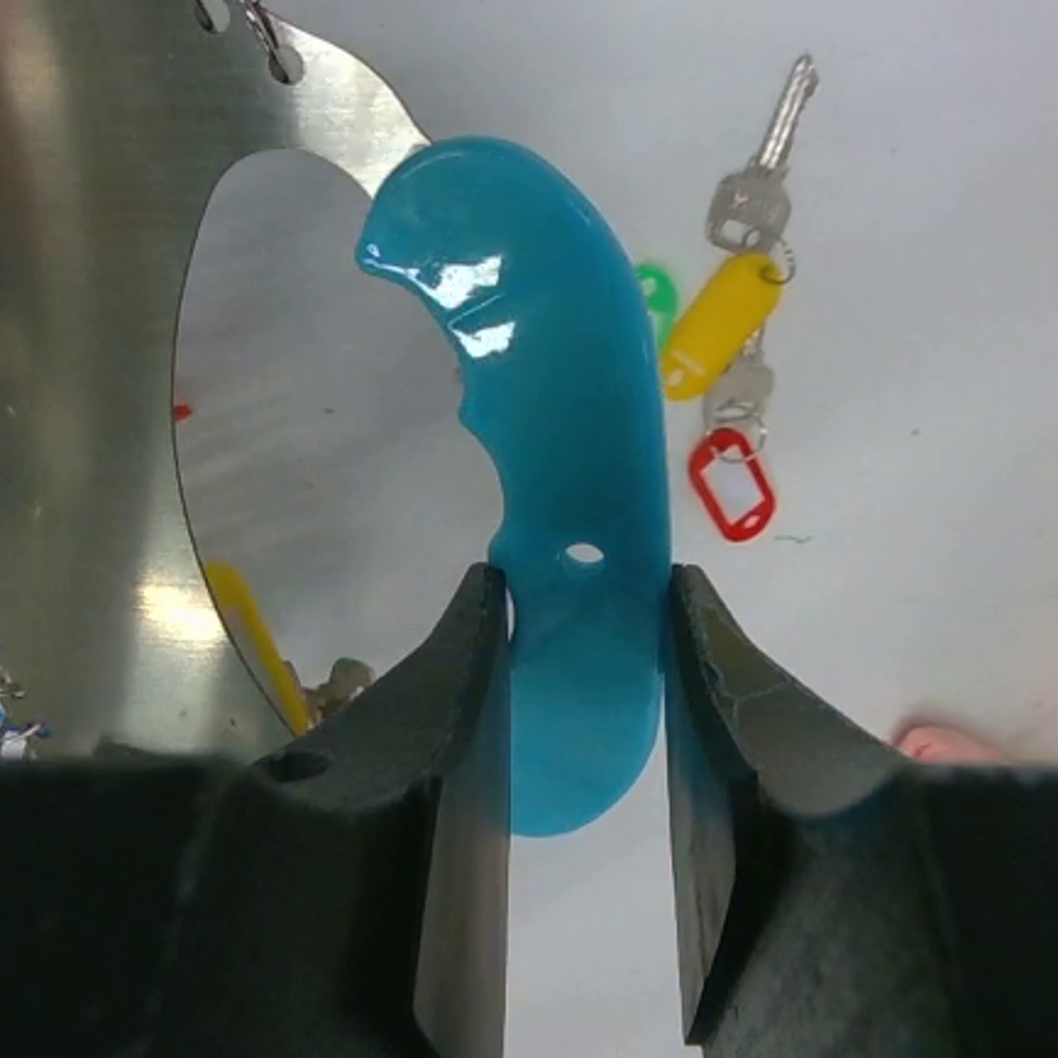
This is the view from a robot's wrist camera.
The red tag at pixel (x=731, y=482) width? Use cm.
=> Something like 2.2 cm.
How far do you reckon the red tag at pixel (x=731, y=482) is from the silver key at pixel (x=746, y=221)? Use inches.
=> 3.3 in
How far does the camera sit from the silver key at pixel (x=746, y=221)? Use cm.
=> I'd say 26.0 cm.
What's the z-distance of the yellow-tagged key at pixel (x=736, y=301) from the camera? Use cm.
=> The yellow-tagged key at pixel (x=736, y=301) sits about 26.7 cm away.
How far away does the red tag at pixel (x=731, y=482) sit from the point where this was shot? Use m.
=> Its depth is about 0.304 m.
